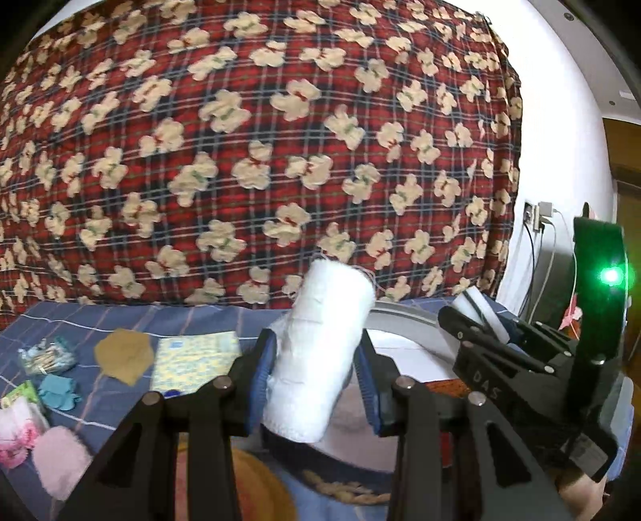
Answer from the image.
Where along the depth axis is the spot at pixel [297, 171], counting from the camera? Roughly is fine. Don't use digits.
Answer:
Thirty-six centimetres.
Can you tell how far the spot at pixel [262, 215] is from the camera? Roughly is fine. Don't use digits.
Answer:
Thirty-eight centimetres.
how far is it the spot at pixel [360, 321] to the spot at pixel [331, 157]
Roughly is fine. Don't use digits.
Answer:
Thirty-four centimetres.
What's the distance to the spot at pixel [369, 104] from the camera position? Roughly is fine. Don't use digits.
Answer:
Thirty-five centimetres.
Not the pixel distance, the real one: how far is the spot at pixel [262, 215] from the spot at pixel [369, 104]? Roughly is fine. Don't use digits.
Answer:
Twenty-eight centimetres.
